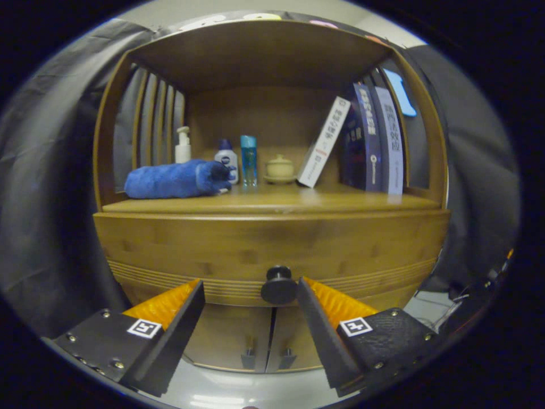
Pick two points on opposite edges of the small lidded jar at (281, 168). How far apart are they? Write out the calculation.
True span ≈ 7.1 cm
Opposite edges: (265, 168), (294, 168)
Span in the image = 294 - 265 = 29 px
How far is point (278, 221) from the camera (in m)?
0.183
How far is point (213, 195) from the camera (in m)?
0.282
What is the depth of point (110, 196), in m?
0.236
